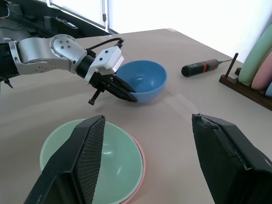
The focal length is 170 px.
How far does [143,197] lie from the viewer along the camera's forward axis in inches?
9.73

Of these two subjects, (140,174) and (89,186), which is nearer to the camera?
(89,186)

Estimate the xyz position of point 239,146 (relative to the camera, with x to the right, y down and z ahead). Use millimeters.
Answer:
(40, 17, 63)

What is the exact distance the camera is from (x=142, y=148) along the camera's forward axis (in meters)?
0.315

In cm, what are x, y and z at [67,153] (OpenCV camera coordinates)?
(-2.5, 1.9, 6.3)

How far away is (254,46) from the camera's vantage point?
15.32 inches

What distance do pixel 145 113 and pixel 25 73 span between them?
256 millimetres

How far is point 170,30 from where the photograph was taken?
86.5 cm

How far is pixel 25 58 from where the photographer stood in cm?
29.1

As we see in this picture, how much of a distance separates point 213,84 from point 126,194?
0.431 m

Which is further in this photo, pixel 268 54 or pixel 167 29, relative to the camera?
pixel 167 29

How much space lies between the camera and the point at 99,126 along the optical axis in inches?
3.58

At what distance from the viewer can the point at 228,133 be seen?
2.73 inches

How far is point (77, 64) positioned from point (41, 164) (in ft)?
0.647

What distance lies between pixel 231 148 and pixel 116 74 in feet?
1.289

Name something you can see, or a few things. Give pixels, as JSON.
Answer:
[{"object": "pink bowl", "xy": [144, 163]}]

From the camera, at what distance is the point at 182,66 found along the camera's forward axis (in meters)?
0.585

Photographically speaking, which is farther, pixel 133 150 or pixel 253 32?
pixel 253 32
